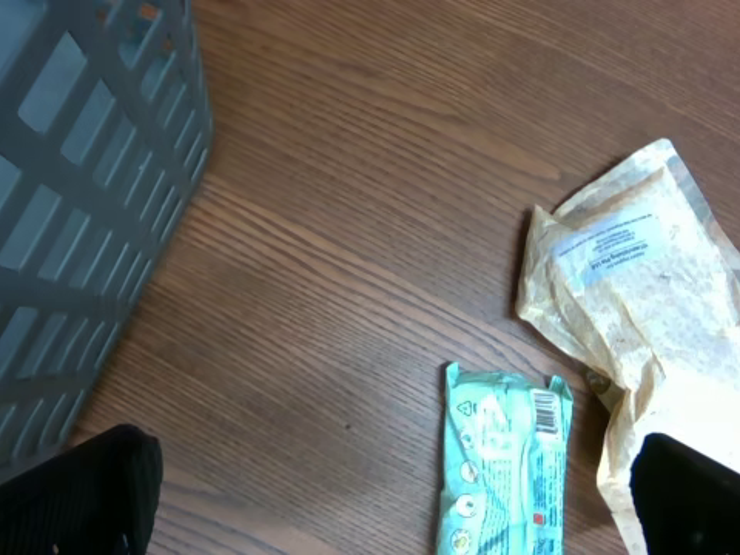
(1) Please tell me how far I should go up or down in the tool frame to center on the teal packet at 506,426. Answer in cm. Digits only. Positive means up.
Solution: -13.5
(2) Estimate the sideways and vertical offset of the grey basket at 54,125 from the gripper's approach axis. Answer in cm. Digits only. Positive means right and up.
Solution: (-9.5, 4.9)
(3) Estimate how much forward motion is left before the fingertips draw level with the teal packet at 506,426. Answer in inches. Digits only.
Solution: 6.1
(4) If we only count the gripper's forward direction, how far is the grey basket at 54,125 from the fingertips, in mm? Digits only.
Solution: 76
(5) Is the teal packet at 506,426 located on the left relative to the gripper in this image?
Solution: nope
